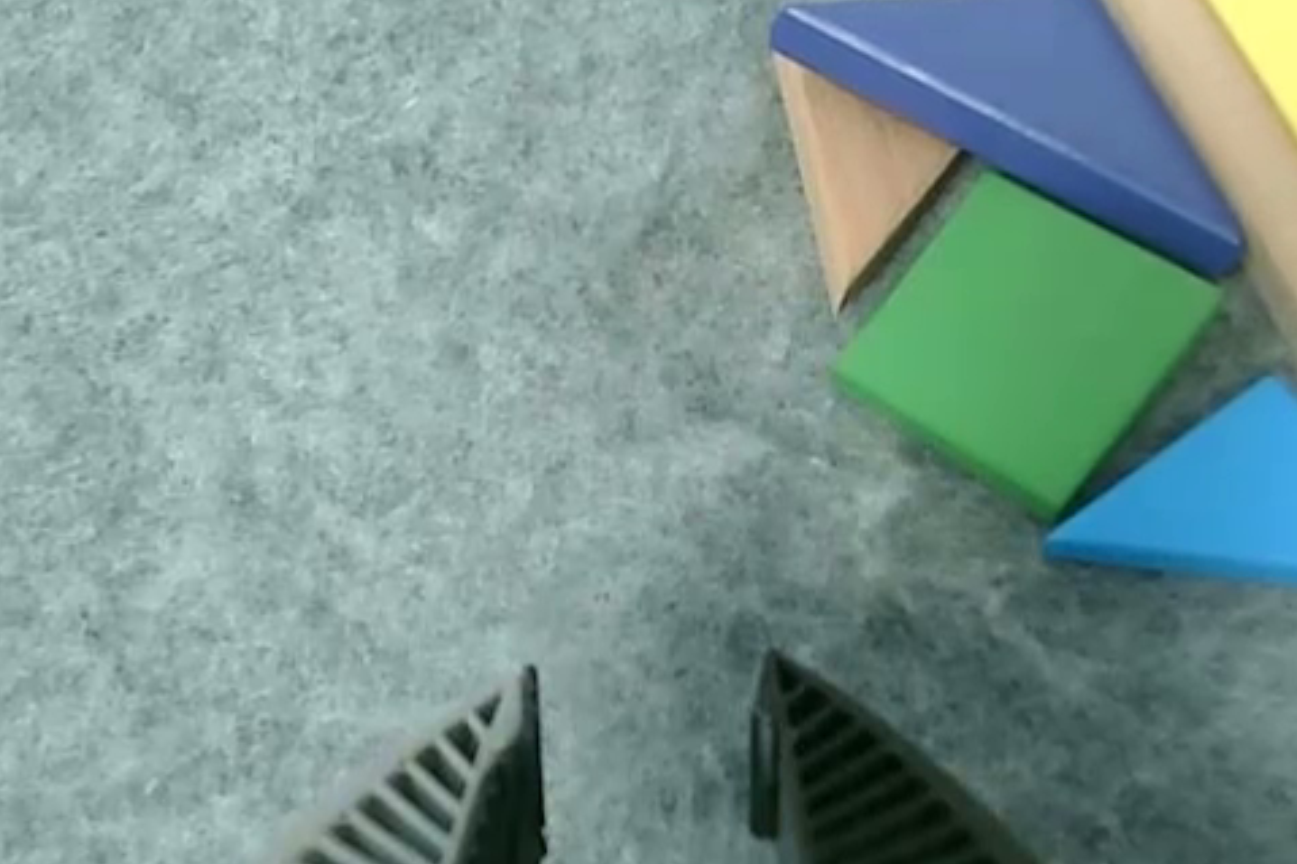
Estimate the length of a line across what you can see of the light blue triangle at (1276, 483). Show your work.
True size ≈ 2.3 cm
Endpoints: (1265, 581), (1288, 385)
Size in the image = √((1288 − 1265)² + (581 − 385)²) = 197 px
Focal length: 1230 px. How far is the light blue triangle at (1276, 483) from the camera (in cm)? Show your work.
Depth = focal length × true size ÷ size in the image = 1230 × 2.3 ÷ 197 = 14.4 cm
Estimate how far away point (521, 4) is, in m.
0.19
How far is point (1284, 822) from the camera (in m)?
0.13
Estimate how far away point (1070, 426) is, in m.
0.14
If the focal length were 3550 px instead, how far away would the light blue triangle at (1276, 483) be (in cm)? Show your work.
Depth = focal length × true size ÷ size in the image = 3550 × 2.3 ÷ 197 = 41.4 cm
